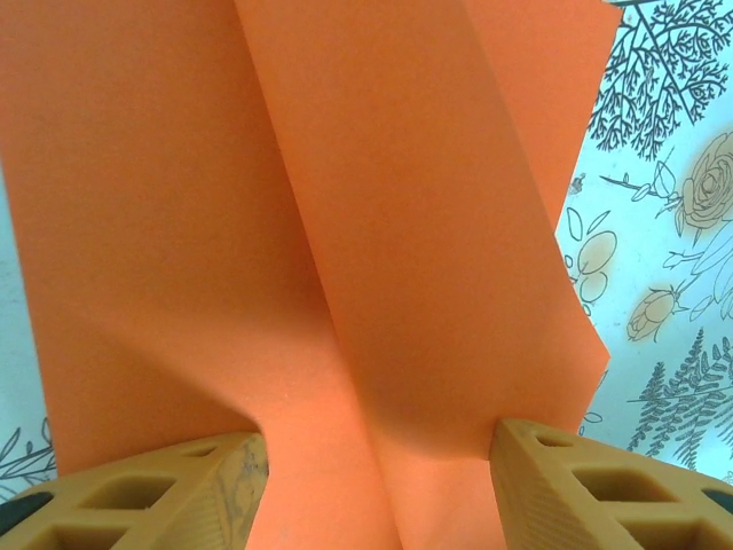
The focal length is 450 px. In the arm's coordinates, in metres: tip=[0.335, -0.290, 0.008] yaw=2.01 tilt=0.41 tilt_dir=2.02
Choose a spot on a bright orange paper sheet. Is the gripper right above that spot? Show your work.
Bright orange paper sheet: pixel (199, 245)
Going straight down, the gripper lands at: (360, 424)
Error right in the image ~ -0.025 m
Error up in the image ~ 0.046 m
Image right, in the arm's axes = (cos(yaw), sin(yaw)) = (cos(2.01), sin(2.01)) = (-0.425, 0.905)
Image up, in the arm's axes = (-sin(yaw), cos(yaw)) = (-0.905, -0.425)
Move = error right * image right + error up * image up = -0.025 * (-0.425, 0.905) + 0.046 * (-0.905, -0.425) = (-0.031, -0.042) m
New position = tip + move = (0.335, -0.290) + (-0.031, -0.042) = (0.304, -0.332) m
Distance to move = sqrt((-0.031)**2 + (-0.042)**2) = 0.052 m
Lined up (within 0.02 m)? 0.052 >= 0.02, so no
